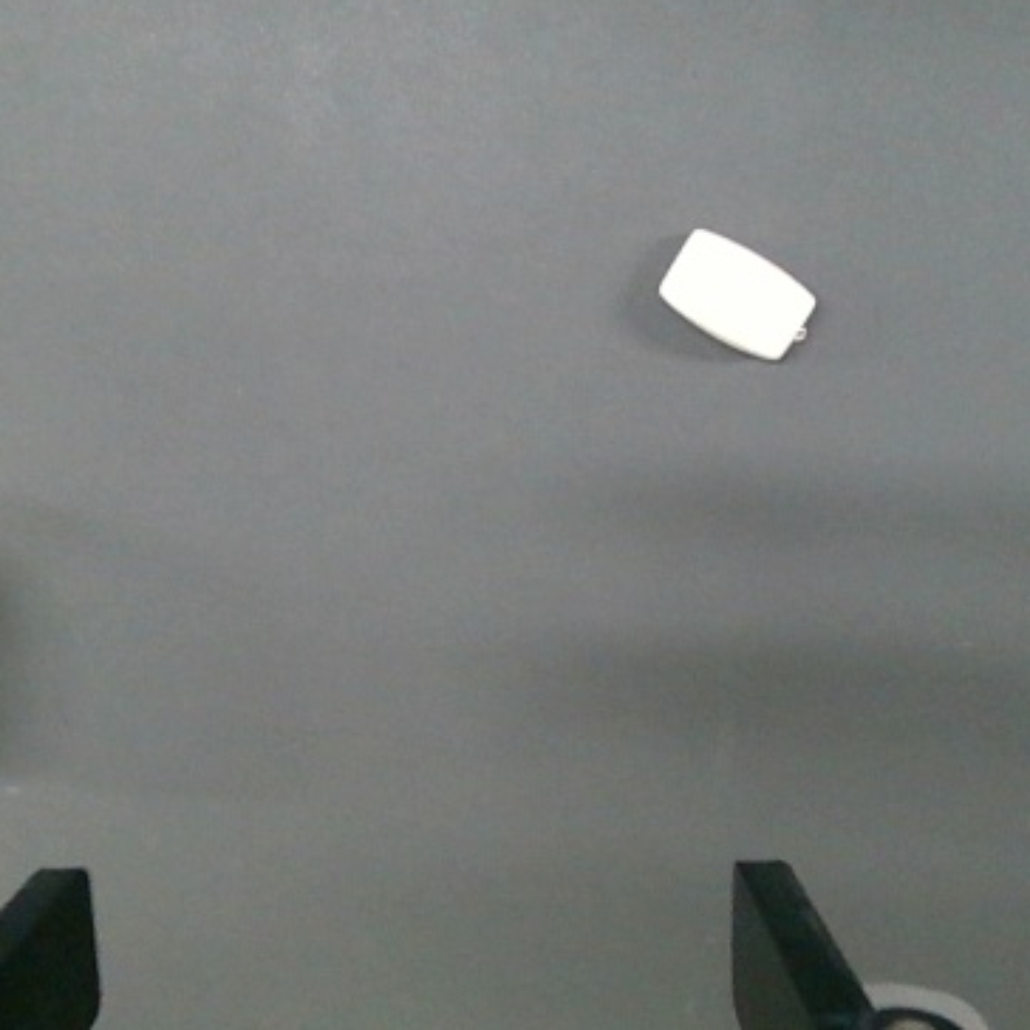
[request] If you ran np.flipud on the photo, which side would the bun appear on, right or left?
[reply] right
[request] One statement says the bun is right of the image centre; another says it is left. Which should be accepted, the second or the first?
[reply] the first
